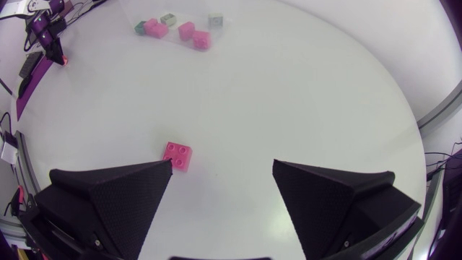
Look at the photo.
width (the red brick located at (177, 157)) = 3.6 cm
